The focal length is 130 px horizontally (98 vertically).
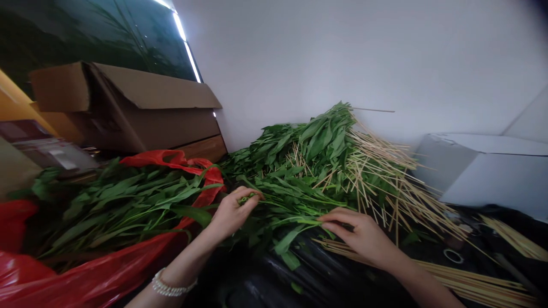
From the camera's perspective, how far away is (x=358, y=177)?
0.386 meters

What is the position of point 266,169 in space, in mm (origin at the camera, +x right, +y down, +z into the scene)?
(-56, 80, 600)

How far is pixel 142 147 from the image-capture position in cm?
43.1

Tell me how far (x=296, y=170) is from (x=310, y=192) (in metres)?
0.145

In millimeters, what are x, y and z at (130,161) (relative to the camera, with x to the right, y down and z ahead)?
(-392, 20, 352)

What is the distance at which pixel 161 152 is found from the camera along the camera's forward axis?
0.328 meters

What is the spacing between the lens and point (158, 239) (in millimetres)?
217

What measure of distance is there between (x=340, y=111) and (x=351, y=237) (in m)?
0.458

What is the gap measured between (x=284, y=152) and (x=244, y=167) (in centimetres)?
21.7

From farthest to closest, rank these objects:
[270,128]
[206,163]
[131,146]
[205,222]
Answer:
[270,128]
[131,146]
[206,163]
[205,222]

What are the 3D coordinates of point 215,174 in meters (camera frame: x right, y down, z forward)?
(-0.153, 0.059, 0.321)

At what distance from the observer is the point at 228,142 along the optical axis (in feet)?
2.674

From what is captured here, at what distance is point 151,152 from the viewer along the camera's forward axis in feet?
1.103

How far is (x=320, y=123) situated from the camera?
1.393 ft

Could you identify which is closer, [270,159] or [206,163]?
[206,163]

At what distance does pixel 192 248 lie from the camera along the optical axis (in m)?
0.199

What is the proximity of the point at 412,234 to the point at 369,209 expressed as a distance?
0.332 feet

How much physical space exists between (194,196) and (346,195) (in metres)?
0.445

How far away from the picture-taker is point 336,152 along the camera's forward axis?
409mm

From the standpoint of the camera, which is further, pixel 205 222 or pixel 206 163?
pixel 206 163

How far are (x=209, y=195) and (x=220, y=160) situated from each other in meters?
0.513

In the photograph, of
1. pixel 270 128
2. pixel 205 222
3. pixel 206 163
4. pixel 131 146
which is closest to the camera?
pixel 205 222

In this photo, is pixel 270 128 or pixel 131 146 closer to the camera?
pixel 131 146
